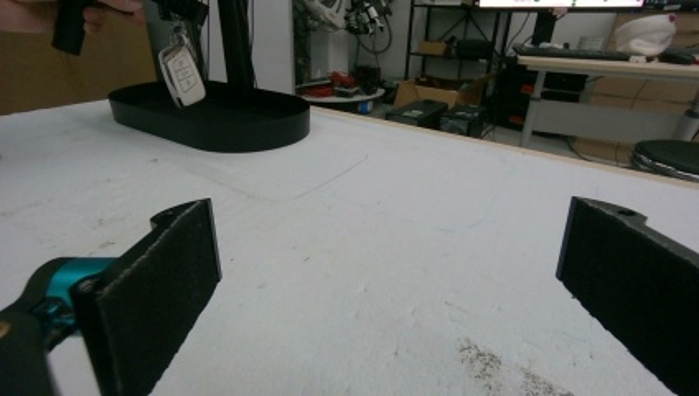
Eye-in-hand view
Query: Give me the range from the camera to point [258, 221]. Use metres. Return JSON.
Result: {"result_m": 0.254}
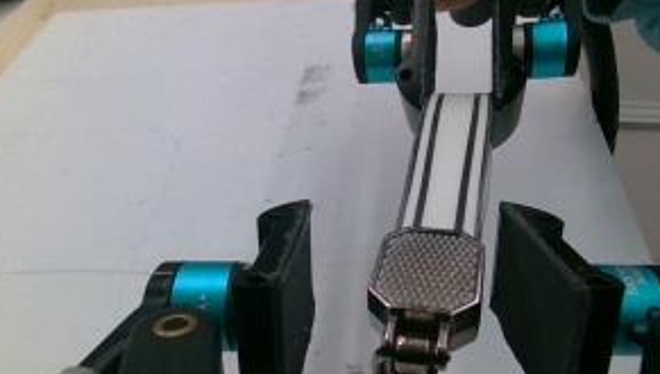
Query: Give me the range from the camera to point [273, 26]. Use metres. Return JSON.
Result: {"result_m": 0.476}
